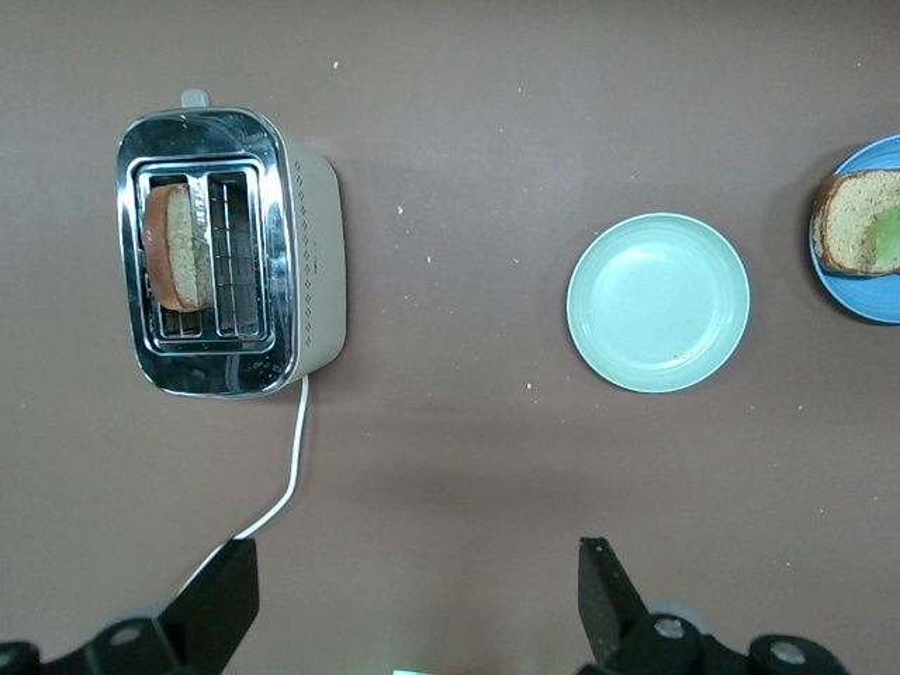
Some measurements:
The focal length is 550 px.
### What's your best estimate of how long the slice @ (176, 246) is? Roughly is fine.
Approximately 4 in

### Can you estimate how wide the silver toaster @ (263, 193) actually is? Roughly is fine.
Approximately 8 in

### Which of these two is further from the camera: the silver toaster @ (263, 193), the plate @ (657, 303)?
The plate

